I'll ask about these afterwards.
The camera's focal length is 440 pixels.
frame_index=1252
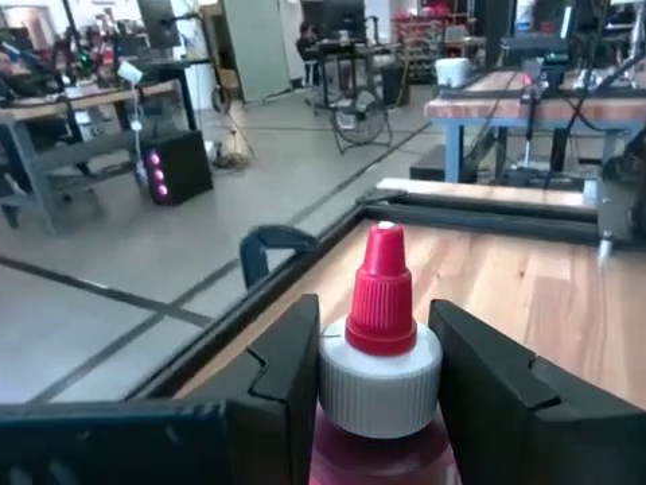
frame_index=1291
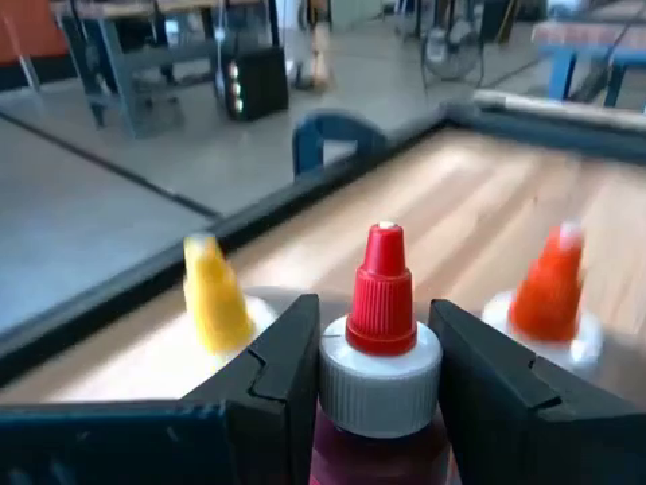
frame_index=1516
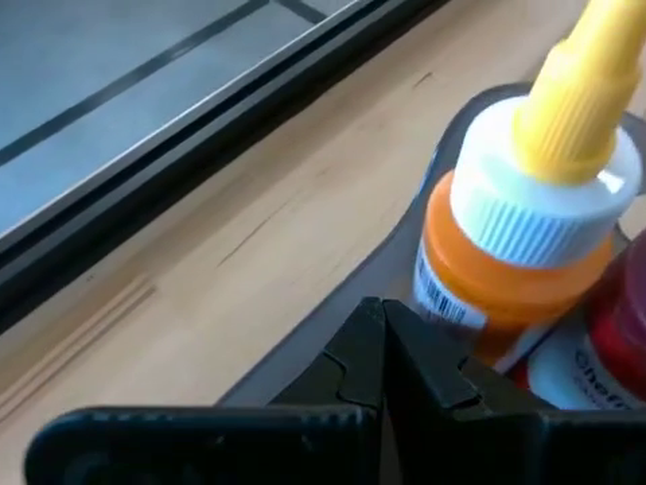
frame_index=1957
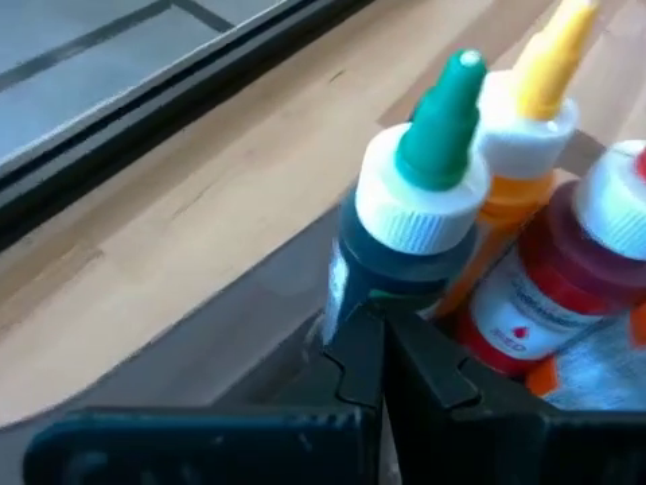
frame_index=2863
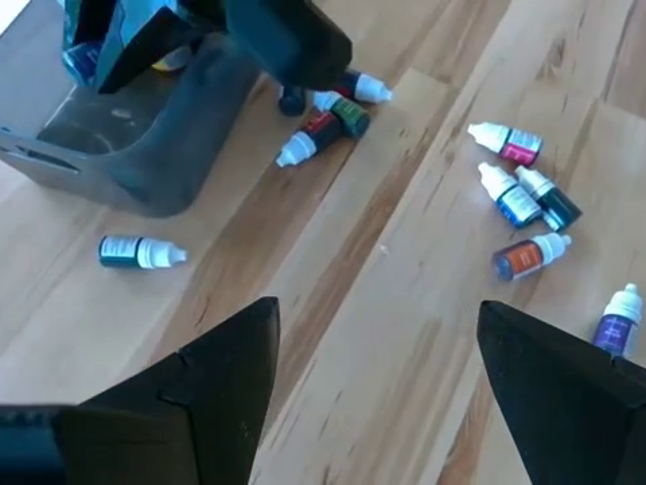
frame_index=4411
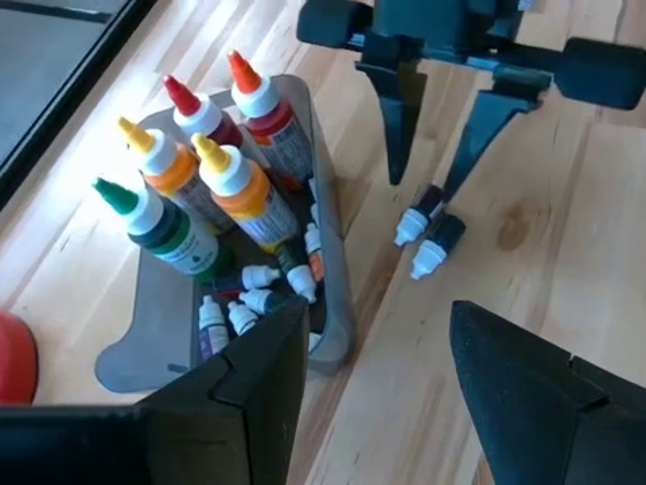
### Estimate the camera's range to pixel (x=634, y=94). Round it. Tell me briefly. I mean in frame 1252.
Close to 1.2 metres.

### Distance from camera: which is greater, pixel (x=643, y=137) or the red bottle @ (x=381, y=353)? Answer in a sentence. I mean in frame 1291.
My answer is pixel (x=643, y=137).

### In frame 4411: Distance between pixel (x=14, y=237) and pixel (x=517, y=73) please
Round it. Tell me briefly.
Close to 0.5 metres.

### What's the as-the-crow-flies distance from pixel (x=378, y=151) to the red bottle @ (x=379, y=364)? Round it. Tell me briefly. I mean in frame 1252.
~4.2 metres

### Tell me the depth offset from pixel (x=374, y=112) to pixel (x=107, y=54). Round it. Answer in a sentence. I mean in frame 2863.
That's about -0.1 metres.

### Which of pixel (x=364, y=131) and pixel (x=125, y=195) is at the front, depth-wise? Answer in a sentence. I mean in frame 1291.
Pixel (x=364, y=131) is the nearer one.

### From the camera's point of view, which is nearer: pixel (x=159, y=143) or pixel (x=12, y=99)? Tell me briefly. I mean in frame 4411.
Pixel (x=159, y=143).

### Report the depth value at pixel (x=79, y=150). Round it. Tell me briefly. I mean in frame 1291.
Roughly 3.0 metres from the viewpoint.

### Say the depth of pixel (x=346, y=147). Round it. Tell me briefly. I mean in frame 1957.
Depth: 0.2 metres.

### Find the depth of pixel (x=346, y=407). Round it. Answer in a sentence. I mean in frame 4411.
Pixel (x=346, y=407) sits about 0.3 metres away.

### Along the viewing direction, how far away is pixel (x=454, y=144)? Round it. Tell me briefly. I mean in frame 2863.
Approximately 0.3 metres.

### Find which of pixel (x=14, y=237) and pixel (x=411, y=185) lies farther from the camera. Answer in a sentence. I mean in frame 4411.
Pixel (x=14, y=237) is further.

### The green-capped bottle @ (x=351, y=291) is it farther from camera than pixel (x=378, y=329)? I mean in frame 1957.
Yep.

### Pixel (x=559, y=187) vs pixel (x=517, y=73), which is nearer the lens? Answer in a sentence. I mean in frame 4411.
Pixel (x=517, y=73) is closer.

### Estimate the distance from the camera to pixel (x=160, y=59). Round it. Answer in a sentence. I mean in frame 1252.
It's roughly 3.5 metres from the lens.

